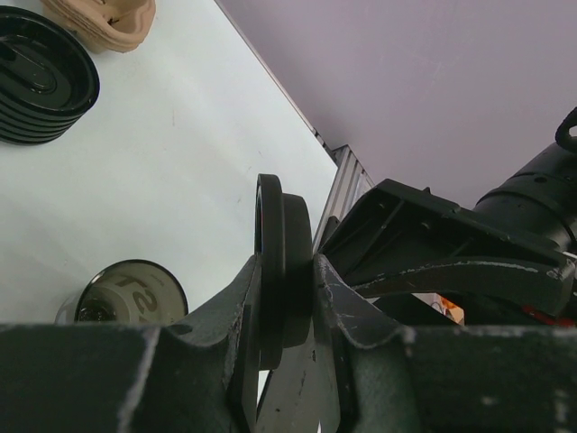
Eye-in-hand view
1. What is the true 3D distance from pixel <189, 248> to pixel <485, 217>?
348 mm.
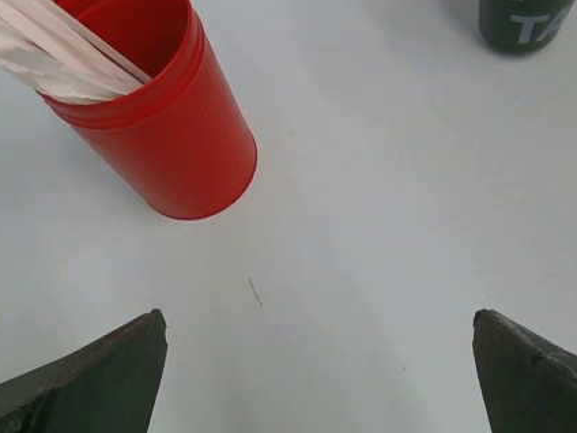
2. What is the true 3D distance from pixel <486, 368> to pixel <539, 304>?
258 mm.
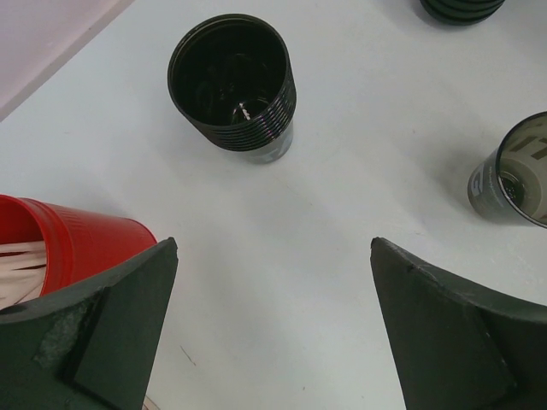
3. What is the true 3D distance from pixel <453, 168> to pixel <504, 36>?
152 mm.
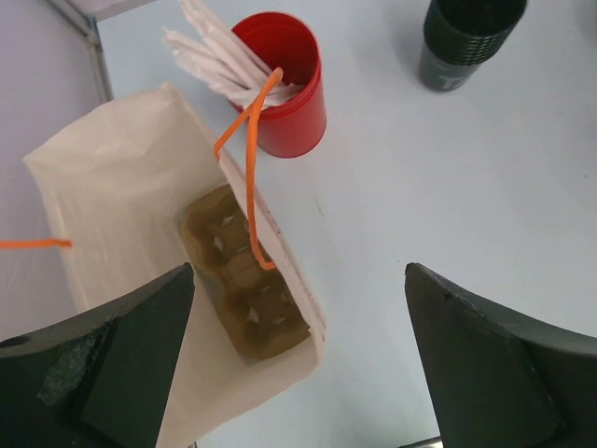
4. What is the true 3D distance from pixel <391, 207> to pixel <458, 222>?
87 mm.
